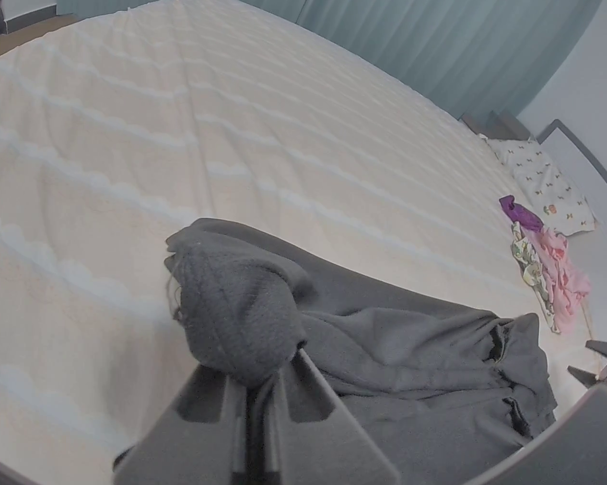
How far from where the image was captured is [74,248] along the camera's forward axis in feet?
0.380

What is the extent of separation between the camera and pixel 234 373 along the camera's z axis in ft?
0.218

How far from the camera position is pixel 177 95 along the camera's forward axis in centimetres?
22.9

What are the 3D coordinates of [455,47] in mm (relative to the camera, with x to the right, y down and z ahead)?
(951, -1062, 1089)

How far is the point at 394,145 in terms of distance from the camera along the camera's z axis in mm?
464

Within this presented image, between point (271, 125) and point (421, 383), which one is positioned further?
point (271, 125)

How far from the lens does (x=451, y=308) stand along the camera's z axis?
26.9 cm

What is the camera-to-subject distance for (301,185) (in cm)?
26.3

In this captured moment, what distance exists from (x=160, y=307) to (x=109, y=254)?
4.8cm

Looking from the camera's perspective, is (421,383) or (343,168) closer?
(421,383)

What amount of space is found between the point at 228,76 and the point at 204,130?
0.166 meters

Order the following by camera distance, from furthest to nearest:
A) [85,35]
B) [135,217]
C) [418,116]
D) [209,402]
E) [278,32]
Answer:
[418,116], [278,32], [85,35], [135,217], [209,402]

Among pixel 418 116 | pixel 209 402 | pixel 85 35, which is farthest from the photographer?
pixel 418 116

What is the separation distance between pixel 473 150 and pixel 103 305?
121.7cm

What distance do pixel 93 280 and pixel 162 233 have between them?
2.23 inches

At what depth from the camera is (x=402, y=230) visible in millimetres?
317

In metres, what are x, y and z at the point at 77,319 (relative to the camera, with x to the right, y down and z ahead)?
(-0.121, 0.049, 0.102)

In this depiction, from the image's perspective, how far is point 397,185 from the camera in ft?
1.234

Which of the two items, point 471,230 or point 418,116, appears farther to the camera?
point 418,116

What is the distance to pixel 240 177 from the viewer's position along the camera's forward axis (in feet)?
0.727

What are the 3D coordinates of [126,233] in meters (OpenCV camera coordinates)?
(-0.116, -0.002, 0.140)

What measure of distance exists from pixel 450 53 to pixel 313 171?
5.136 ft
